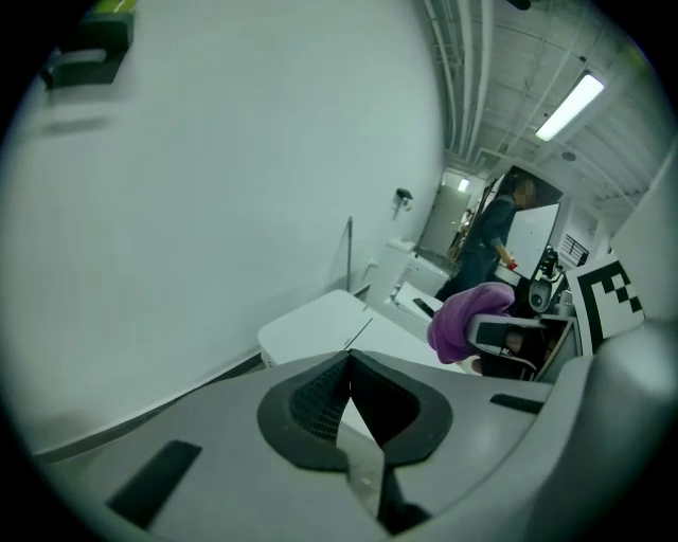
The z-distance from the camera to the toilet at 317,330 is 18.4 inches.
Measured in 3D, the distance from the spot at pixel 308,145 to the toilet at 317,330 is 24.3 inches.
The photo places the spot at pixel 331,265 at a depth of 36.4 inches.
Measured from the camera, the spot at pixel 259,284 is 22.2 inches away.
